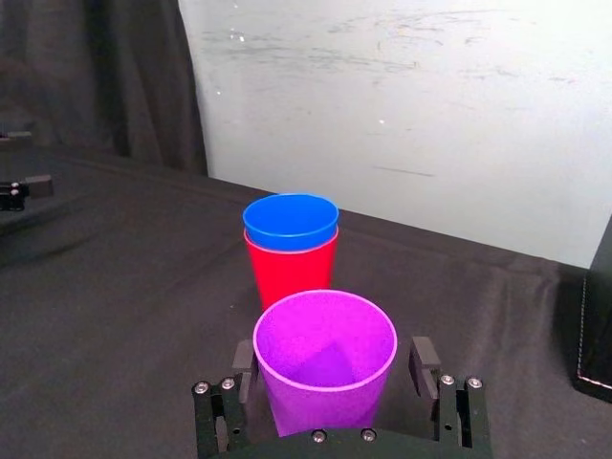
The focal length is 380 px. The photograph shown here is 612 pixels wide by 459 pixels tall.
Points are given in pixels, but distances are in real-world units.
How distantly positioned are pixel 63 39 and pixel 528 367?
888 millimetres

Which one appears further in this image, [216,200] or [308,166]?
[308,166]

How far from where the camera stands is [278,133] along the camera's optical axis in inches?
32.41

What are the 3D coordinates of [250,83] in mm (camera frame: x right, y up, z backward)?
(-128, 327, -809)

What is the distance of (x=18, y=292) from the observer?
331 mm

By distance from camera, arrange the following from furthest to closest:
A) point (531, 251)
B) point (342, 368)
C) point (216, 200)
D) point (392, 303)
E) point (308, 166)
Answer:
point (308, 166)
point (531, 251)
point (216, 200)
point (392, 303)
point (342, 368)

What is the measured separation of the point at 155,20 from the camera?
76.6 centimetres

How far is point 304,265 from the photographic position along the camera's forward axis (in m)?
0.24

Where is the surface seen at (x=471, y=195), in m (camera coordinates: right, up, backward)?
(0.286, 0.071, -0.661)

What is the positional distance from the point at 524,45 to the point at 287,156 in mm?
477

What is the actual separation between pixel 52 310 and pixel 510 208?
0.65 meters

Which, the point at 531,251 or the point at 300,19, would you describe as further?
the point at 300,19

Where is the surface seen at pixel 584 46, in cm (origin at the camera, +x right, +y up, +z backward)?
(37.1, 25.6, -50.4)

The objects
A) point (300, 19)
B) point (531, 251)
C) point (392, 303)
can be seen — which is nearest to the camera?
point (392, 303)

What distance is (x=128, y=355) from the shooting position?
26.6 cm

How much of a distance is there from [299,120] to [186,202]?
374 millimetres

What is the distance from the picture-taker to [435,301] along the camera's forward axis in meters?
0.31

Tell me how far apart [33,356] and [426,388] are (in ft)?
0.89

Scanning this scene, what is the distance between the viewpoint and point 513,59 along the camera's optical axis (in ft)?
1.81

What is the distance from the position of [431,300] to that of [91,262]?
0.33 metres

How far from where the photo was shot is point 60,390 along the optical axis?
240 mm

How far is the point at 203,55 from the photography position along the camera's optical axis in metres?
0.84

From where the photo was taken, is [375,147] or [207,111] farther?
[207,111]
